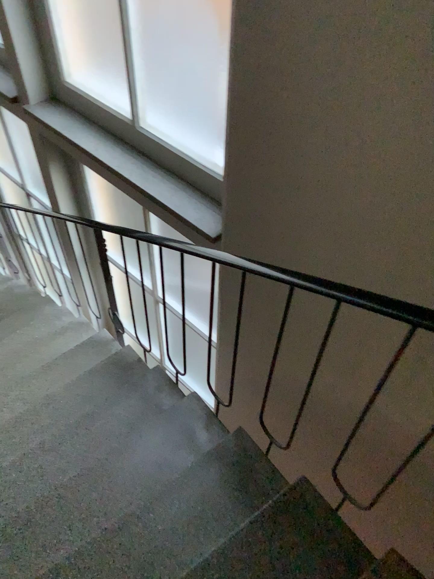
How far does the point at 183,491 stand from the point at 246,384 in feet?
2.64

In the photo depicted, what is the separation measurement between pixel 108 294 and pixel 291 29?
2.00 meters

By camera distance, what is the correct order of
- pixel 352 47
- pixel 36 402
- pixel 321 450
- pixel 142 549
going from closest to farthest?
pixel 352 47 < pixel 142 549 < pixel 321 450 < pixel 36 402

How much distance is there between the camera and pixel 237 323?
1.85 m

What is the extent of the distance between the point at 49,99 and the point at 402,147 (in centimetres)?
227

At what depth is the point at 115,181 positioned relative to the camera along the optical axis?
2518mm

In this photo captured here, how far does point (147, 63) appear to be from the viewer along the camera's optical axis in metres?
2.14

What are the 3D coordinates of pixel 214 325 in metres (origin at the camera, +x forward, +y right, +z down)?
(2.56, -0.01, 0.23)

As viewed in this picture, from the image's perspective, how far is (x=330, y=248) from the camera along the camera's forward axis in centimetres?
153

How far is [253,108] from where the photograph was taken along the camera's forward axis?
1.45m

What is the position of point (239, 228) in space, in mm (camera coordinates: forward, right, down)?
(1800, 88, -207)

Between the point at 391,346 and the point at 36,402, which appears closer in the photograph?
the point at 391,346

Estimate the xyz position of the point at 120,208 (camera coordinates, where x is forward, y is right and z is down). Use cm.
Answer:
(340, -68, -53)

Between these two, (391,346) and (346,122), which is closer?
(346,122)

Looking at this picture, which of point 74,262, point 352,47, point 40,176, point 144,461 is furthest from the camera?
point 40,176

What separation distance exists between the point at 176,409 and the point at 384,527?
111 centimetres

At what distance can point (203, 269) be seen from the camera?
2281 mm

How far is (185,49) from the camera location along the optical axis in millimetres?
1890

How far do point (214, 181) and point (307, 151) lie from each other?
2.67ft

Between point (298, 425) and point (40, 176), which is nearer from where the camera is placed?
point (298, 425)

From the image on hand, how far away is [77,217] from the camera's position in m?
2.87

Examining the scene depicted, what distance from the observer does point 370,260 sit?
4.69 feet

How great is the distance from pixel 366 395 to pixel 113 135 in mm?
1844
